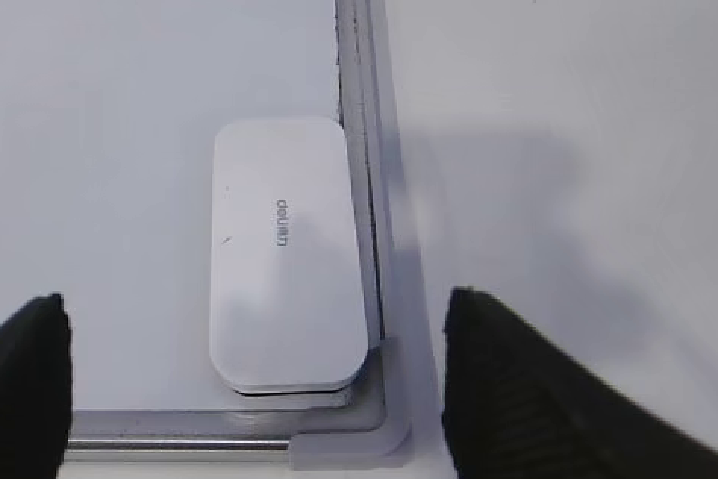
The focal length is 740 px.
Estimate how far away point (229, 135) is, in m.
0.36
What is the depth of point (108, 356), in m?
0.32
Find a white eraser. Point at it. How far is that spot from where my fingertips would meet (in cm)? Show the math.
Where the fingertips would meet: at (253, 339), depth: about 12.1 cm
White eraser: at (290, 332), depth: about 29.3 cm
Forward = object depth - fingertip depth = 29.3 - 12.1 = 17.2 cm
Right of the fingertips: about 1.3 cm
Down from the fingertips: about 3.3 cm
Straight-line distance = sqrt(forward^2 + right^2 + down^2) = sqrt(17.2^2 + 1.3^2 + 3.3^2) = 17.6 cm
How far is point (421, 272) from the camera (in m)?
0.34
